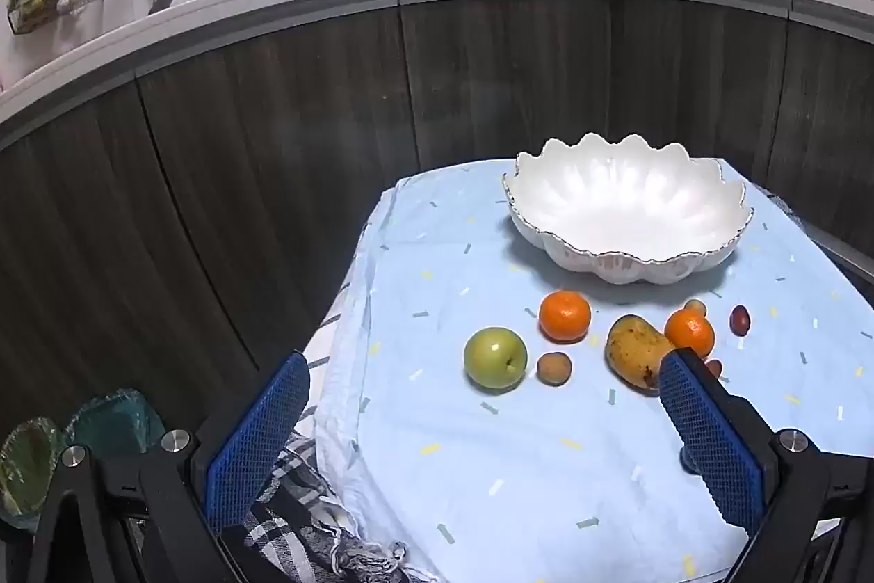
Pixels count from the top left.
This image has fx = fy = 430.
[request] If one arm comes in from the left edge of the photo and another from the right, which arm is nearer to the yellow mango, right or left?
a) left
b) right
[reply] b
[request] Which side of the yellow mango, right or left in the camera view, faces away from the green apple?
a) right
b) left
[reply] a
